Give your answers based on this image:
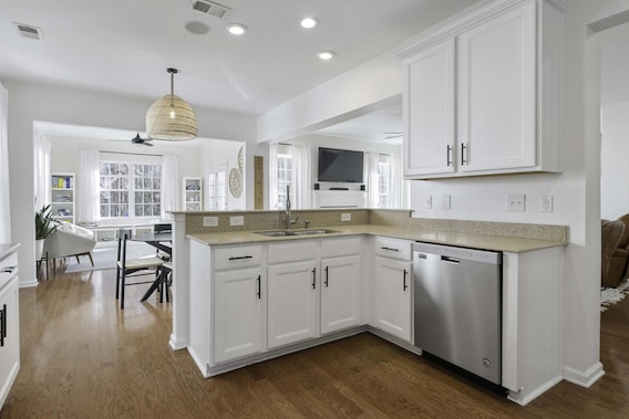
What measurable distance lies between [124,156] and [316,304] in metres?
8.01

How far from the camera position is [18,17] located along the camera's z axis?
9.13 feet

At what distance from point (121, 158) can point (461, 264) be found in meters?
8.84

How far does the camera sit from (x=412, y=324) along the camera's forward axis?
2.50 meters

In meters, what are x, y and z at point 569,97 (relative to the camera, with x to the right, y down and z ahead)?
(1.58, -0.69, 2.21)

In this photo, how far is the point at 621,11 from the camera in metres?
2.01

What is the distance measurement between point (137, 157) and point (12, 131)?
180 inches

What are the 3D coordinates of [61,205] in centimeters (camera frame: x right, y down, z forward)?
(-588, -10, 788)

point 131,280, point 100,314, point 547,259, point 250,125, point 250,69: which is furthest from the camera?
point 250,125

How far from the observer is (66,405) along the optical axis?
1884 mm

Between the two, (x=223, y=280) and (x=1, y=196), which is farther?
(x=1, y=196)

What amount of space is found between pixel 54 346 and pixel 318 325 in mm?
2052

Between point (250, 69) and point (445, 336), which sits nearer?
point (445, 336)

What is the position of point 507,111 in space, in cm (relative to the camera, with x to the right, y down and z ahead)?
(120, -61, 219)

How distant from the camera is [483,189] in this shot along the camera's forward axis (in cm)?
269

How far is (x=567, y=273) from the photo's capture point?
223 centimetres

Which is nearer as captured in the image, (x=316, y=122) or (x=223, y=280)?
(x=223, y=280)

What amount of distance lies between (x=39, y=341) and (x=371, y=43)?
3876 mm

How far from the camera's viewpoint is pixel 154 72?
13.1ft

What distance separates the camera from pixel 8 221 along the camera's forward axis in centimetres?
403

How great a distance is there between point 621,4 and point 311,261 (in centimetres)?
240

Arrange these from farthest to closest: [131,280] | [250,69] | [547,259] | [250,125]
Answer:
[250,125] > [131,280] > [250,69] > [547,259]

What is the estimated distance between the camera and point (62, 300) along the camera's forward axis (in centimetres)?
383
